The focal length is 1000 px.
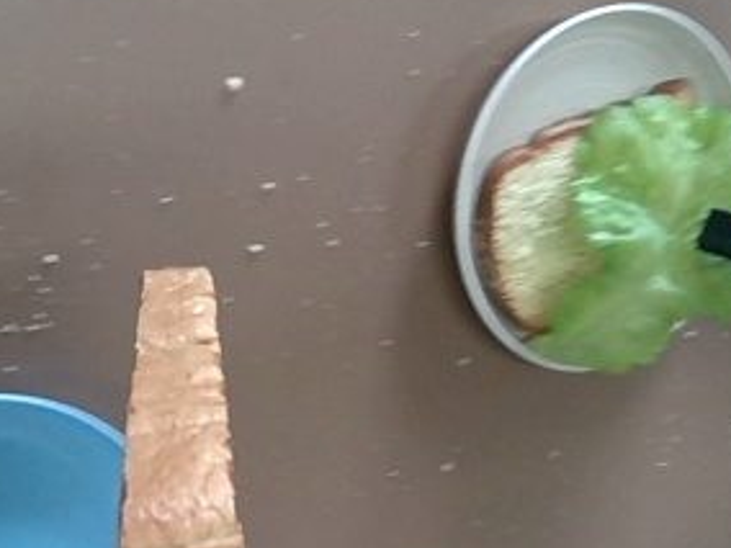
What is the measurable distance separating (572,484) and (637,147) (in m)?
0.215

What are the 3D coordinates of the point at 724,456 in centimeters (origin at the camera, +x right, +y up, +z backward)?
(23.7, -12.3, -69.0)

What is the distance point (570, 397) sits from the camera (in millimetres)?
614

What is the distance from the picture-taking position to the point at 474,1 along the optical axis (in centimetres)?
52.4

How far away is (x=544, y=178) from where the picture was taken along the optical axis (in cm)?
53.6

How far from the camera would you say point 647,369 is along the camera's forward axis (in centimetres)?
63.9

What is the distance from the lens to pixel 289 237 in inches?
19.72

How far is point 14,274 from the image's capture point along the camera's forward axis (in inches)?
17.20

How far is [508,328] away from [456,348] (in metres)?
0.030

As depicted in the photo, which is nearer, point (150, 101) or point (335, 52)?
point (150, 101)

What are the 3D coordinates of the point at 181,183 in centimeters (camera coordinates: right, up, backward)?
(-8.7, 4.2, -46.7)

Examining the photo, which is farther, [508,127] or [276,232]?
[508,127]

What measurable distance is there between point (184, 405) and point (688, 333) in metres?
0.539

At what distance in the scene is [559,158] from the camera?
53.9cm

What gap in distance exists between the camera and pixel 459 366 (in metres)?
0.570

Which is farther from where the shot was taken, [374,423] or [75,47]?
[374,423]

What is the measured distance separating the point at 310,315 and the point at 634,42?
22.9 centimetres

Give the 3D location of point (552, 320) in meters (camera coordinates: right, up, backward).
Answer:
(0.099, -0.026, -0.555)

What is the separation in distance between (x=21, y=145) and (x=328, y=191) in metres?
0.154

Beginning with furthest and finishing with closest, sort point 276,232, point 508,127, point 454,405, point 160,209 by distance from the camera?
point 454,405, point 508,127, point 276,232, point 160,209

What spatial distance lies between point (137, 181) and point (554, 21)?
24.1cm

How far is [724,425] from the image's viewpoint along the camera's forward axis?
0.683 m

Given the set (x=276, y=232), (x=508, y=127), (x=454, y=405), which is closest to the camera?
(x=276, y=232)
